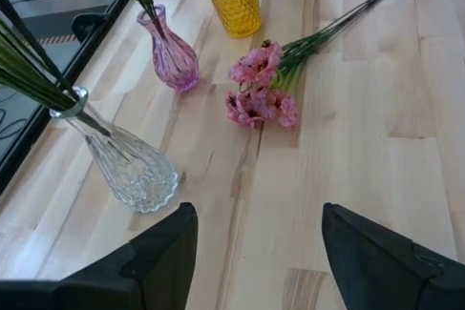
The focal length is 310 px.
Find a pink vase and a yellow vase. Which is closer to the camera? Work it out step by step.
Pink vase: at (176, 62), depth ≈ 40.6 cm
Yellow vase: at (242, 14), depth ≈ 45.4 cm
Depths: 40.6 < 45.4
Answer: pink vase
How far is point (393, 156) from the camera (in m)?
0.297
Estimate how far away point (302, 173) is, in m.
0.316
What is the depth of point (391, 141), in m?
0.307
